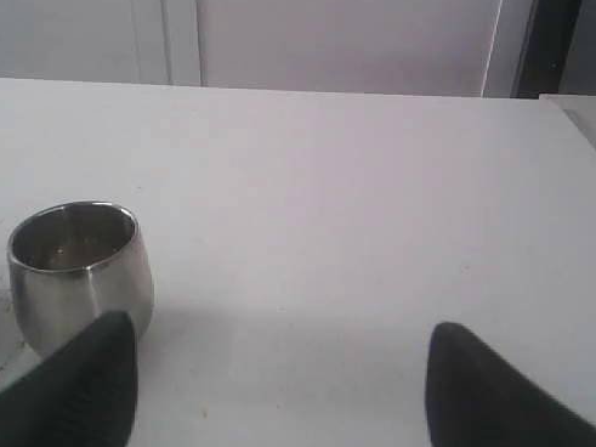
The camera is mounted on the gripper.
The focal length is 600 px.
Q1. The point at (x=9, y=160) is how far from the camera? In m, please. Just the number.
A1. 0.580

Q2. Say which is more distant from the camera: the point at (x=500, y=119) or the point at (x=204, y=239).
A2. point at (x=500, y=119)

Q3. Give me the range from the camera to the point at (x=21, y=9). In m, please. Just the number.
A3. 0.920

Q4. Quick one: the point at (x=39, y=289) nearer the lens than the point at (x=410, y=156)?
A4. yes

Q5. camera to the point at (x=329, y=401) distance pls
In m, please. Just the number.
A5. 0.347

